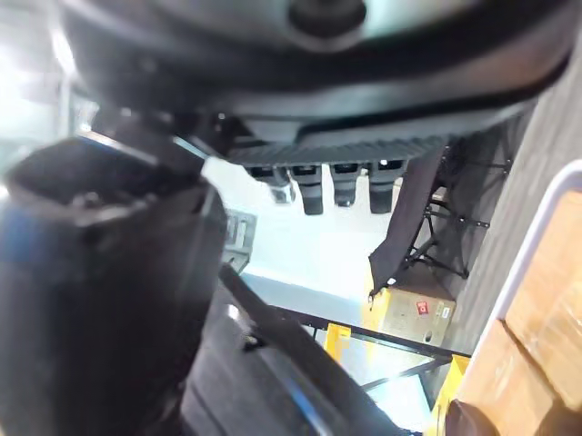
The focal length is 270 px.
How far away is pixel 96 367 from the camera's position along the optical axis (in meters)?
0.043

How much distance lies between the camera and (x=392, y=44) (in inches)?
1.69

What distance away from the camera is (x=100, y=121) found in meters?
0.047

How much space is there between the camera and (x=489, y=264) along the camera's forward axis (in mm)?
1345

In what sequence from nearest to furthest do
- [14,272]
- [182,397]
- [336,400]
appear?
[14,272], [182,397], [336,400]

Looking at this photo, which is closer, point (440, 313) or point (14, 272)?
point (14, 272)

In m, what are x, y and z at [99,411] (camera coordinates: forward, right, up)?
(0.046, -0.033, -0.032)

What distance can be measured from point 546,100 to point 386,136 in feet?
5.471

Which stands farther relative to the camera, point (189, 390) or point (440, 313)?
point (440, 313)

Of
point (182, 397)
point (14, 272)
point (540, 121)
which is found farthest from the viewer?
point (540, 121)

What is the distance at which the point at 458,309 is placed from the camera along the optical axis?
60.03 inches

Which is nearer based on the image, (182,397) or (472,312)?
(182,397)

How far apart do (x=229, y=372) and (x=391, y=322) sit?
169.7 cm

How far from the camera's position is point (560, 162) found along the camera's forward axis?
1.043 metres

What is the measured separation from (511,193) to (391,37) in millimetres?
1623

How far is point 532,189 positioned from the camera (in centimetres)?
117.0

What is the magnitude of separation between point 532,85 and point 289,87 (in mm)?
45

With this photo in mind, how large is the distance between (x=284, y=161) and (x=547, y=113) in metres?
1.613

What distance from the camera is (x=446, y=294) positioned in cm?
163.4

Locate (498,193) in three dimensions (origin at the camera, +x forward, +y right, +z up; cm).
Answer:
(137.9, 102.7, 15.2)

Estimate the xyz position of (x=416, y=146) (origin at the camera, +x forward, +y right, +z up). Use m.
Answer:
(0.072, 0.032, 0.020)

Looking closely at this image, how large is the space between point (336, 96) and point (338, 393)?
8.4 cm

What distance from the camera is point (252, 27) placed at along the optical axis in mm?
41
